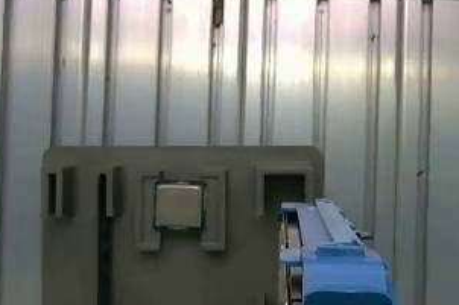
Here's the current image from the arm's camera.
> Planning a pinch grasp on the square silver processor chip: how wide is it? Answer in cm.
3.4
> So how far away from us is the square silver processor chip in this picture? Answer in cm.
43.4
